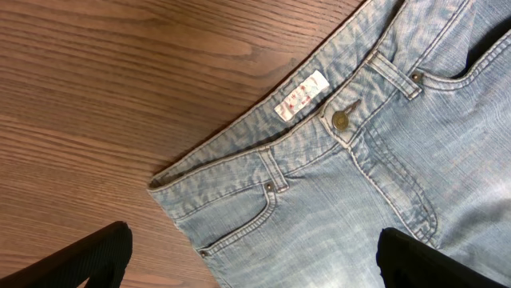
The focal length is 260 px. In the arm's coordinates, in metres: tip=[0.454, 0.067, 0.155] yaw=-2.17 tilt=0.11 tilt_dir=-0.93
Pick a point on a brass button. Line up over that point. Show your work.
Brass button: at (339, 118)
Spot straight below the gripper: (249, 122)
Offset right in the picture ≈ 0.086 m
Offset up in the picture ≈ 0.004 m
Picture right, in the arm's axes = (cos(yaw), sin(yaw)) = (cos(-2.17), sin(-2.17)) = (-0.564, -0.826)
Picture up, in the arm's axes = (-sin(yaw), cos(yaw)) = (0.826, -0.564)
Move = offset right × picture right + offset up × picture up = 0.086 × (-0.564, -0.826) + 0.004 × (0.826, -0.564) = (-0.045, -0.073) m
Goal = tip + move = (0.454, 0.067) + (-0.045, -0.073) = (0.409, -0.006) m
Distance to move = √((-0.045)² + (-0.073)²) = 0.086 m
Already lined up (within 0.02 m)? 0.086 ≥ 0.02, so no
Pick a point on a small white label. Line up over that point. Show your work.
Small white label: at (314, 84)
Spot straight below the gripper: (249, 122)
Offset right in the picture ≈ 0.059 m
Offset up in the picture ≈ 0.036 m
Picture right, in the arm's axes = (cos(yaw), sin(yaw)) = (cos(-2.17), sin(-2.17)) = (-0.564, -0.826)
Picture up, in the arm's axes = (-sin(yaw), cos(yaw)) = (0.826, -0.564)
Move = offset right × picture right + offset up × picture up = 0.059 × (-0.564, -0.826) + 0.036 × (0.826, -0.564) = (-0.004, -0.069) m
Goal = tip + move = (0.454, 0.067) + (-0.004, -0.069) = (0.450, -0.002) m
Distance to move = √((-0.004)² + (-0.069)²) = 0.069 m
Already lined up (within 0.02 m)? 0.069 ≥ 0.02, so no
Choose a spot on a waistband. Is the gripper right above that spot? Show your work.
Waistband: at (368, 58)
Spot straight below the gripper: (249, 122)
Offset right in the picture ≈ 0.105 m
Offset up in the picture ≈ 0.059 m
Picture right, in the arm's axes = (cos(yaw), sin(yaw)) = (cos(-2.17), sin(-2.17)) = (-0.564, -0.826)
Picture up, in the arm's axes = (-sin(yaw), cos(yaw)) = (0.826, -0.564)
Move = offset right × picture right + offset up × picture up = 0.105 × (-0.564, -0.826) + 0.059 × (0.826, -0.564) = (-0.010, -0.120) m
Goal = tip + move = (0.454, 0.067) + (-0.010, -0.120) = (0.444, -0.053) m
Distance to move = √((-0.010)² + (-0.120)²) = 0.120 m
Lined up (within 0.02 m)? 0.120 ≥ 0.02, so no
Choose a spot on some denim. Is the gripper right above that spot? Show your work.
Denim: at (283, 197)
Spot straight below the gripper: (249, 122)
Offset right in the picture ≈ 0.036 m
Offset up in the picture ≈ -0.082 m
Picture right, in the arm's axes = (cos(yaw), sin(yaw)) = (cos(-2.17), sin(-2.17)) = (-0.564, -0.826)
Picture up, in the arm's axes = (-sin(yaw), cos(yaw)) = (0.826, -0.564)
Move = offset right × picture right + offset up × picture up = 0.036 × (-0.564, -0.826) + (-0.082) × (0.826, -0.564) = (-0.088, 0.017) m
Goal = tip + move = (0.454, 0.067) + (-0.088, 0.017) = (0.366, 0.084) m
Distance to move = √((-0.088)² + 0.017²) = 0.090 m
Lined up (within 0.02 m)? 0.090 ≥ 0.02, so no
